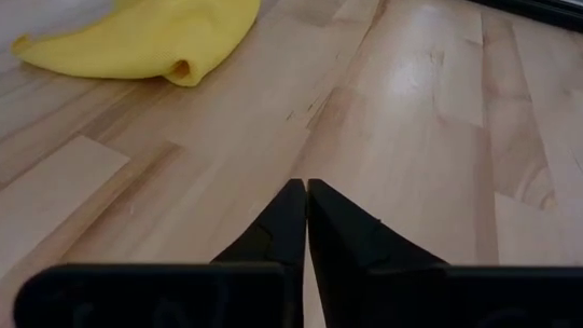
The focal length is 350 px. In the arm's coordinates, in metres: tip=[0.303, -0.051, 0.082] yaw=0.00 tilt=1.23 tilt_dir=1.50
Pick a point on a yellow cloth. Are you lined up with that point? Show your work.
Yellow cloth: at (177, 25)
Where the gripper would land if lowered vertically: (259, 320)
Gap right in the image ~ -0.088 m
Gap up in the image ~ 0.218 m
Image right, in the arm's axes = (cos(yaw), sin(yaw)) = (cos(0.00), sin(0.00)) = (1.000, 0.000)
Image up, in the arm's axes = (-sin(yaw), cos(yaw)) = (0.000, 1.000)
Move = gap right * image right + gap up * image up = -0.088 * (1.000, 0.000) + 0.218 * (0.000, 1.000) = (-0.088, 0.218) m
Goal = tip + move = (0.303, -0.051) + (-0.088, 0.218) = (0.215, 0.167) m
Length of the move = sqrt((-0.088)**2 + 0.218**2) = 0.235 m
Lined up (within 0.02 m)? 0.235 >= 0.02, so no
